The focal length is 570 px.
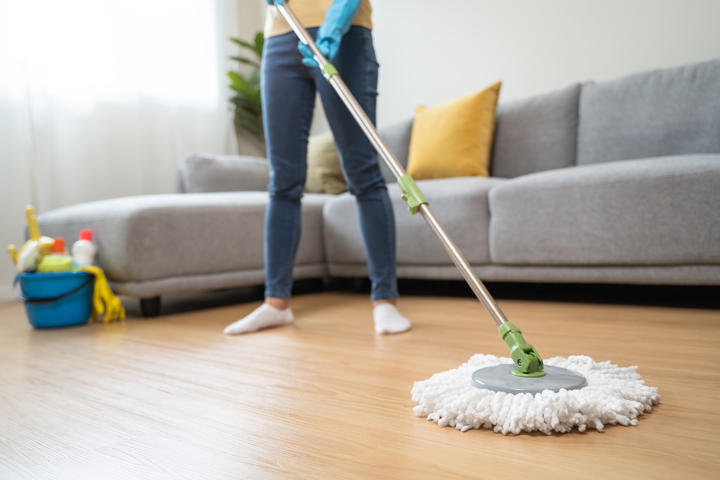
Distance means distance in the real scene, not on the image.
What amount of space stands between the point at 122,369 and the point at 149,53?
8.16ft

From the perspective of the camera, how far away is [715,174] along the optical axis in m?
1.47

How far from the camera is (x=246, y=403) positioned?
0.90 metres

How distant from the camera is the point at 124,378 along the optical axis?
1099 millimetres

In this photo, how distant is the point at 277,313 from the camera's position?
1579 millimetres

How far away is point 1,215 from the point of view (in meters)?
2.68

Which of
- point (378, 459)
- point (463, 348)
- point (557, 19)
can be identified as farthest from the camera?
point (557, 19)

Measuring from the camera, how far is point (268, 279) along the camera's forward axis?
1.58 m

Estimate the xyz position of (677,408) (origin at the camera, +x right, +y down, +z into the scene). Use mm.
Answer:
(421, 223, 761)

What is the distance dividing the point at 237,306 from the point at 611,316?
1265 mm

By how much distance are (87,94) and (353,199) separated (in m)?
1.66

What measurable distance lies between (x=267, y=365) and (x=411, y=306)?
2.81 feet

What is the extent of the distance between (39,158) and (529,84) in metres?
2.42

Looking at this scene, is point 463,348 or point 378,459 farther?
point 463,348

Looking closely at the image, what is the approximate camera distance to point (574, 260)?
174cm

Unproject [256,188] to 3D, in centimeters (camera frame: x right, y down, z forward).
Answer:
(-52, -26, 286)

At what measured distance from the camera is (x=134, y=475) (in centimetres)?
64

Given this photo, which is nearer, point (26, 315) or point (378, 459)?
point (378, 459)

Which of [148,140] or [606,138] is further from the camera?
[148,140]

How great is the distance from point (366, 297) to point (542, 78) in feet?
4.62

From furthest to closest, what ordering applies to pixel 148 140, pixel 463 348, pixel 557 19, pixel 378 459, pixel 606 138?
pixel 148 140
pixel 557 19
pixel 606 138
pixel 463 348
pixel 378 459

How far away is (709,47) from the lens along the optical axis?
2287 mm

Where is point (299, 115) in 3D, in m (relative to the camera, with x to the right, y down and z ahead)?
(-0.16, -0.33, 1.50)
